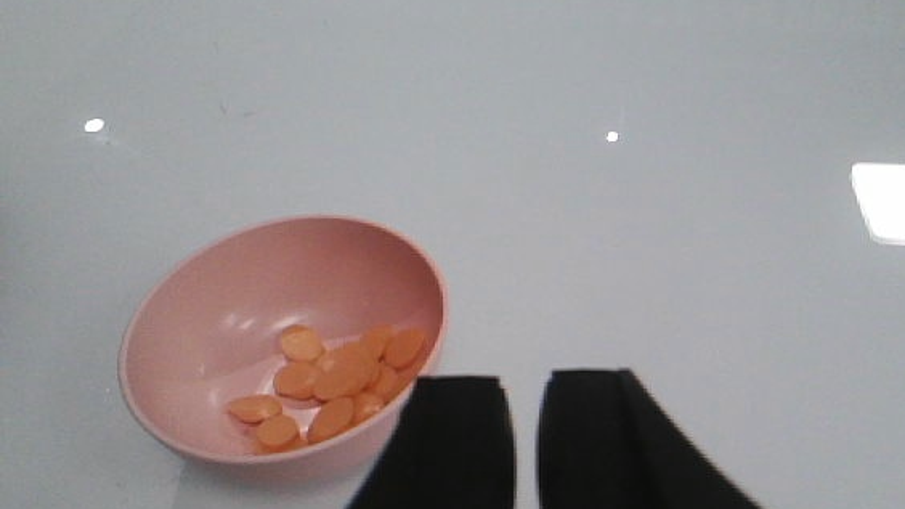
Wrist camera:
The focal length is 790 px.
Looking at the picture, what's the actual width of the bowl located at (337,275)?
0.128 meters
